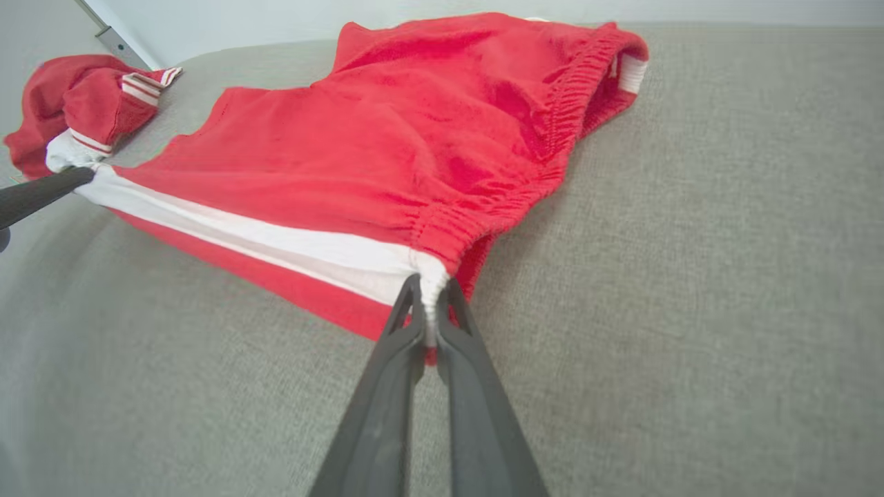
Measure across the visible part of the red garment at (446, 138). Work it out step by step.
Real size ≈ 23.8 cm
Edges: (217, 264), (635, 36)
Apparent size = √((635 - 217)² + (264 - 36)²) = 476 px
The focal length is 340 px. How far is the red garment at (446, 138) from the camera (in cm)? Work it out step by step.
Depth = focal length · real size / apparent size = 340 · 23.8 / 476 = 17.0 cm
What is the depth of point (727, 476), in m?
0.095
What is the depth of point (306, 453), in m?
0.131
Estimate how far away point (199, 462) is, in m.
0.144
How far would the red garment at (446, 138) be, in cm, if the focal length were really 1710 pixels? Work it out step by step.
Depth = focal length · real size / apparent size = 1710 · 23.8 / 476 = 85.5 cm
